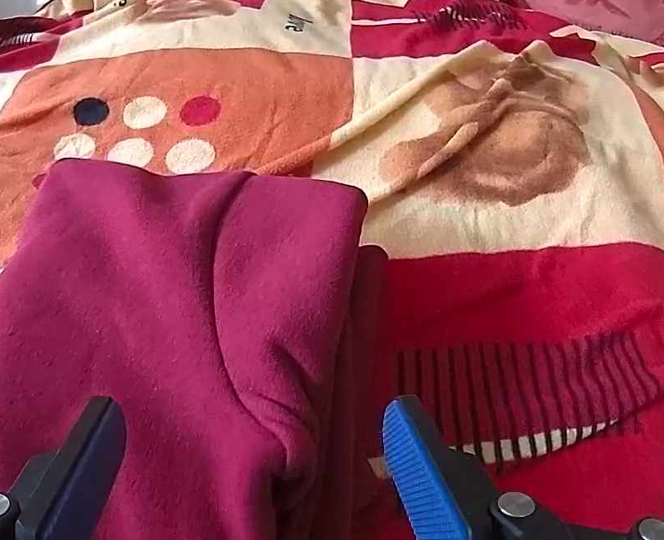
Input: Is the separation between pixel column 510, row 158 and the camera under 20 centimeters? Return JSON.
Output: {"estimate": false}
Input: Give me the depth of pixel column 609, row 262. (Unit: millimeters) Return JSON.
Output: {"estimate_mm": 292}
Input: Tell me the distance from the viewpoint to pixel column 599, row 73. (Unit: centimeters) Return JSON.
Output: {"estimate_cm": 41.2}
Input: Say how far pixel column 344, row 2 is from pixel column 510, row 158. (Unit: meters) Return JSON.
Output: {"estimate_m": 0.347}
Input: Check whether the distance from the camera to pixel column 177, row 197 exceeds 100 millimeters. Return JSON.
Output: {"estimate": true}
